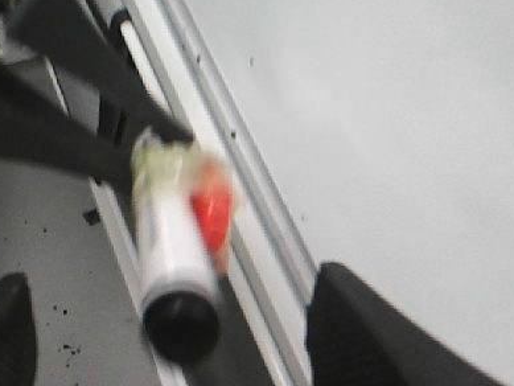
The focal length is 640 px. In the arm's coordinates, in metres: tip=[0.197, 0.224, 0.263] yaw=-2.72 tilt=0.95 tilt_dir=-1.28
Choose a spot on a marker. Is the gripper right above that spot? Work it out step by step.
Marker: at (173, 259)
Spot straight below the gripper: (180, 315)
Error right in the image ≈ -0.001 m
Error up in the image ≈ 0.012 m
Image right, in the arm's axes = (cos(yaw), sin(yaw)) = (cos(-2.72), sin(-2.72)) = (-0.912, -0.409)
Image up, in the arm's axes = (-sin(yaw), cos(yaw)) = (0.409, -0.912)
Move = error right * image right + error up * image up = -0.001 * (-0.912, -0.409) + 0.012 * (0.409, -0.912) = (0.006, -0.011) m
Goal = tip + move = (0.197, 0.224) + (0.006, -0.011) = (0.203, 0.213) m
Distance to move = sqrt(0.006^2 + (-0.011)^2) = 0.013 m
Lined up (within 0.02 m)? 0.013 < 0.02, so yes
